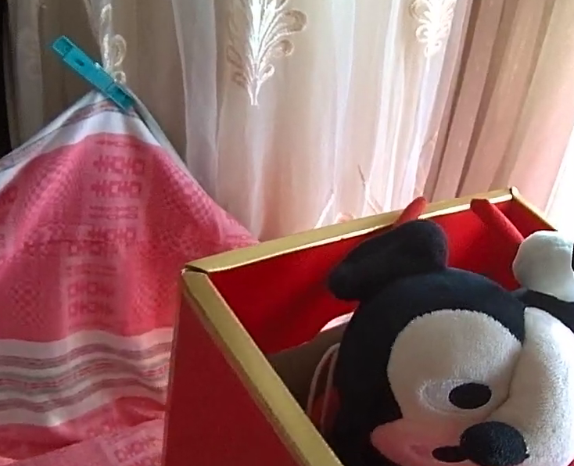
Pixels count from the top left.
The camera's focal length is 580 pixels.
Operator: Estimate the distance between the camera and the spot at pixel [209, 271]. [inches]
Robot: Approx. 10.2 inches.
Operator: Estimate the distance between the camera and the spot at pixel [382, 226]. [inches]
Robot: Approx. 12.1 inches.
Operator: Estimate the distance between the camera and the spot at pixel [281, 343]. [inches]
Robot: Approx. 12.1 inches.
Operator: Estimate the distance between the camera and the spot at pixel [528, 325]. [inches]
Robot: Approx. 8.2 inches.
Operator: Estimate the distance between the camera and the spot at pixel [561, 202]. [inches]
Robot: Approx. 24.1 inches.
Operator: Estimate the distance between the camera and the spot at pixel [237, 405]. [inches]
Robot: Approx. 9.0 inches.
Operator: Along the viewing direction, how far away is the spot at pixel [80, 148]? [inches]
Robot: Approx. 15.1 inches.
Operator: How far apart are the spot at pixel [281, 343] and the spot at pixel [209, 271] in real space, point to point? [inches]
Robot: Approx. 2.8 inches.
